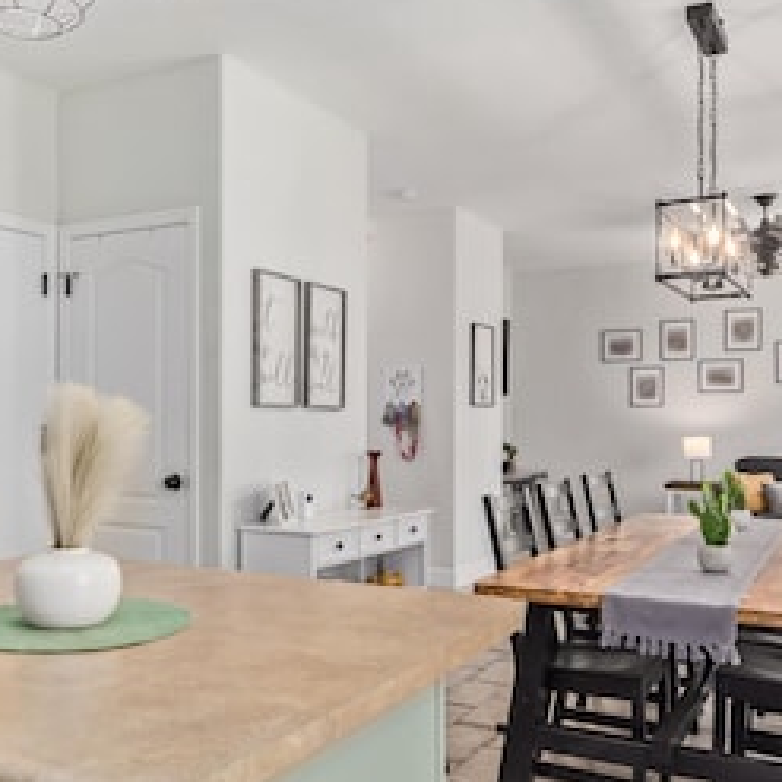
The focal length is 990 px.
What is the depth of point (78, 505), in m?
1.34
